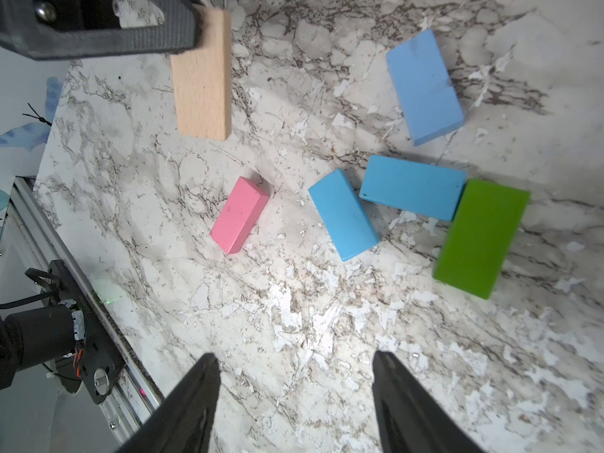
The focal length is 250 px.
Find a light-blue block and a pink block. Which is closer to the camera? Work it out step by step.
Light-blue block: pixel (423, 87), depth ~ 16.1 cm
Pink block: pixel (240, 216), depth ~ 22.2 cm
Compare the depths: 16.1 < 22.2
Closer to the camera: light-blue block
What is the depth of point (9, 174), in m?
0.455
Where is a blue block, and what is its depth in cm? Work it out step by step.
Position in the image: (343, 216)
Edge pixels: (323, 178), (362, 252)
Apparent size = sqrt((362 - 323)**2 + (252 - 178)**2) = 84 px
Physical size ~ 5.8 cm
Distance from the camera = focal length * physical size / apparent size = 250 * 5.8 / 84 = 17.3 cm
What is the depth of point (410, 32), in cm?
17.9
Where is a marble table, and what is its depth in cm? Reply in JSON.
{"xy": [318, 313], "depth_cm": 20.4}
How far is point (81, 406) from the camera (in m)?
0.345
